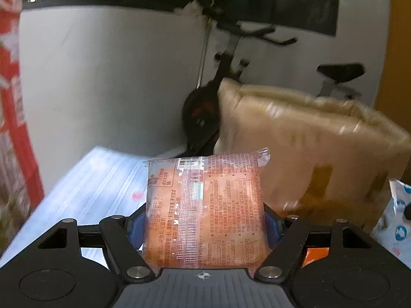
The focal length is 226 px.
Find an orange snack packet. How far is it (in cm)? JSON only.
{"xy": [203, 211], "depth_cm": 12.1}
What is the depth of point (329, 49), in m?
1.051
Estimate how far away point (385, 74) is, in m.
0.506
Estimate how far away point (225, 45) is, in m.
1.502
